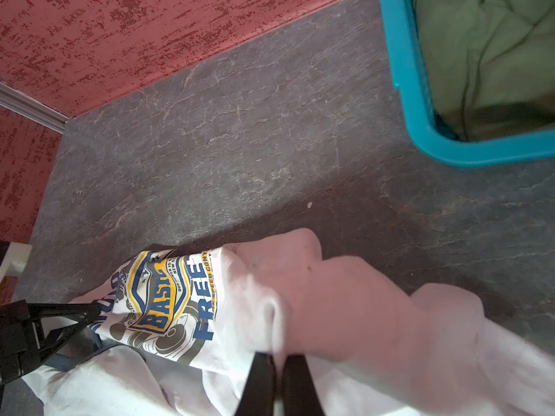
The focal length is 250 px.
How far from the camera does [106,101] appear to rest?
56.6cm

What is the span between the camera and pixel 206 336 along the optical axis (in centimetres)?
26.7

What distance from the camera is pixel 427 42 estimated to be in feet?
0.762

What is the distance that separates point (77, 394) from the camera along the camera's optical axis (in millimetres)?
307

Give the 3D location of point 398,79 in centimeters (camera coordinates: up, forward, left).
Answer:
(8.4, 17.0, -8.4)

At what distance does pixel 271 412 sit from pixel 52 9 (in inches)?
23.84

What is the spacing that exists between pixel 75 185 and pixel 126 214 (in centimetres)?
21.0

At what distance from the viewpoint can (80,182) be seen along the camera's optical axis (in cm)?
52.1

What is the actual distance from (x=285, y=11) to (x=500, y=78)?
12.61 inches

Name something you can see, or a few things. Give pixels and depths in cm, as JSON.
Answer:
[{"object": "teal basket", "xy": [411, 82], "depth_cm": 16.6}]

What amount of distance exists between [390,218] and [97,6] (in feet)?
1.734

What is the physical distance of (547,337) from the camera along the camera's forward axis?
0.185 m

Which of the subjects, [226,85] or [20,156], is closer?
[226,85]

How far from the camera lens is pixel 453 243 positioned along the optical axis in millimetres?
222

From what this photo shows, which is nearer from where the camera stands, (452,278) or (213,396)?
(452,278)

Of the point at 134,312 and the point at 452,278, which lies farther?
the point at 134,312

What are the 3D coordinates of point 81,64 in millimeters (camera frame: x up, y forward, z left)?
(278, 498, 405)

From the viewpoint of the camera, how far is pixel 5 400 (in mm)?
434
